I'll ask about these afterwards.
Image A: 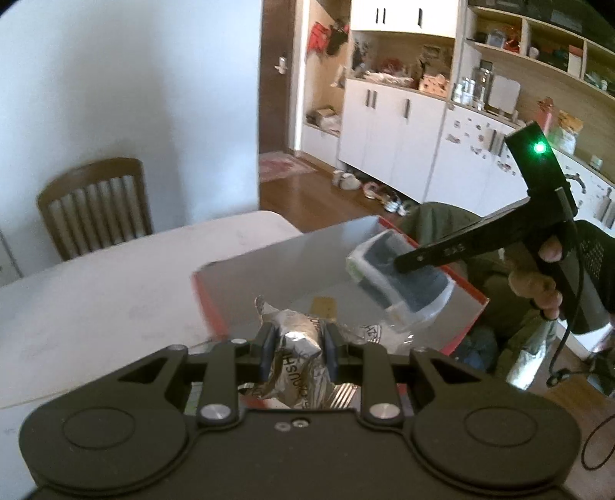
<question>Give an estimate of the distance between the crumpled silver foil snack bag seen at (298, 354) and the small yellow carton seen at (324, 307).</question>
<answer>236 mm</answer>
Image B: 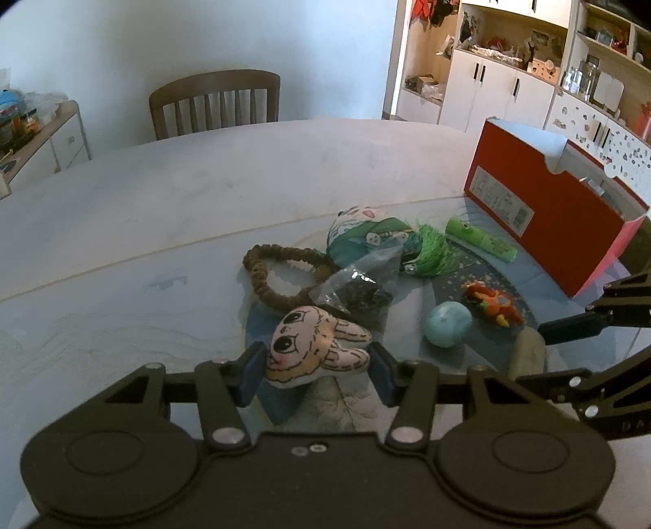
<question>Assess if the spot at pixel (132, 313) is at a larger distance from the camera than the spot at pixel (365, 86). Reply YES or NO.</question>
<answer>NO</answer>
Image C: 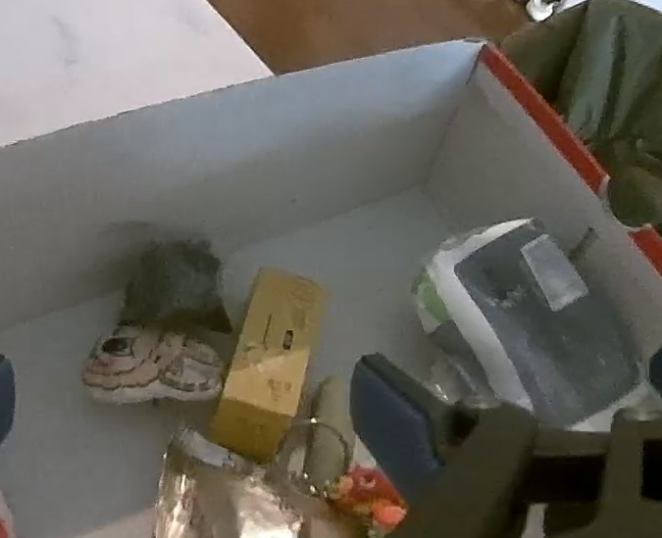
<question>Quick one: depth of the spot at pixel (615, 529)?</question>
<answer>68 mm</answer>
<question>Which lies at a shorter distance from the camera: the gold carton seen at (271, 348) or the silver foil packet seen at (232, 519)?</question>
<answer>The silver foil packet</answer>
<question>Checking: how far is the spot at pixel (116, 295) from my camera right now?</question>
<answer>340 mm</answer>
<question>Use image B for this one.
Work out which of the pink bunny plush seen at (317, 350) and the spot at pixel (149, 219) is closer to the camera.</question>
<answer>The pink bunny plush seen at (317, 350)</answer>
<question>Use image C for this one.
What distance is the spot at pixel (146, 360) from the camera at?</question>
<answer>292 mm</answer>
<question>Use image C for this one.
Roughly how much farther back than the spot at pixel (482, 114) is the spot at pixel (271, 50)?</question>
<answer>1319 mm</answer>
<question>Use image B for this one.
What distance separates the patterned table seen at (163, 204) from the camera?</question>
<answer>307 mm</answer>
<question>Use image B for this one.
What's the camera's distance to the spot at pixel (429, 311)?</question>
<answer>228 mm</answer>
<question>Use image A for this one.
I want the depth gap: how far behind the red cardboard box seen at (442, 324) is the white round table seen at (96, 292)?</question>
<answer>62 mm</answer>
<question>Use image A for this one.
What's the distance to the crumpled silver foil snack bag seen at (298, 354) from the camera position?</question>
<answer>135 mm</answer>
